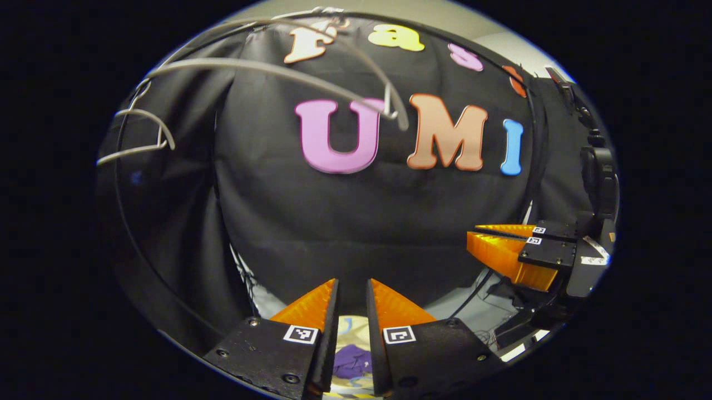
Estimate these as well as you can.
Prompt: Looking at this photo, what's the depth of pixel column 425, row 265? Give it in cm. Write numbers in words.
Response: sixty-one centimetres

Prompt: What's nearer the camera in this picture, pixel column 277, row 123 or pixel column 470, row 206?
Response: pixel column 277, row 123

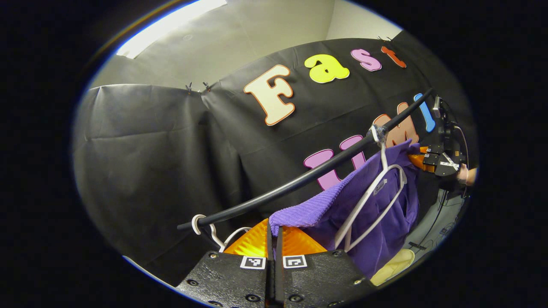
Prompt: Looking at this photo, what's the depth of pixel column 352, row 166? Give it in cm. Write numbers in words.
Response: fifty-nine centimetres

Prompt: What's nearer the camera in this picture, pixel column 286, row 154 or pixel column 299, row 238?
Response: pixel column 299, row 238

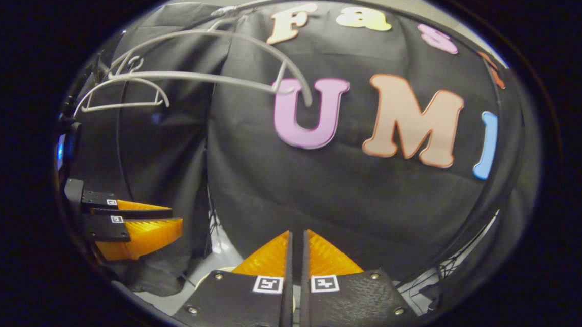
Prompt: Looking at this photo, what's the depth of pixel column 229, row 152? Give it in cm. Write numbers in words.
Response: seventy-three centimetres

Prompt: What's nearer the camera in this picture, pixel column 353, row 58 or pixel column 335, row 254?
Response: pixel column 335, row 254

